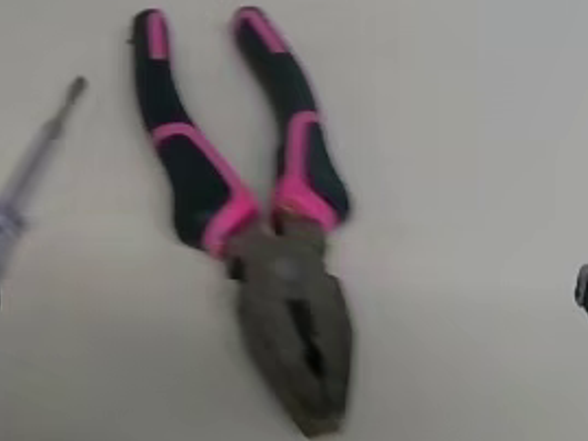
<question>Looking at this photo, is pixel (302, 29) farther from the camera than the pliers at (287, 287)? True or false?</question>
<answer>True</answer>
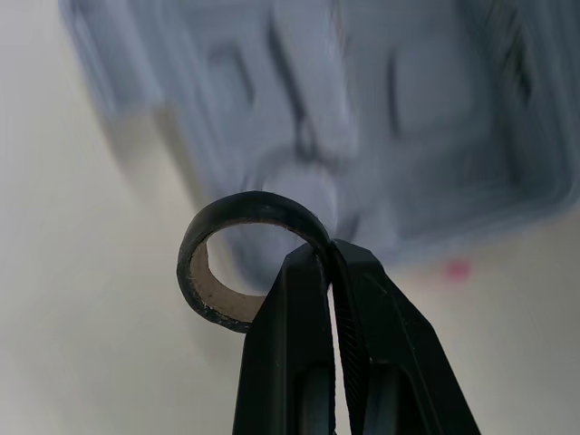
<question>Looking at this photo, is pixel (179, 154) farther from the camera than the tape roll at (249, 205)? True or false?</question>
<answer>True</answer>
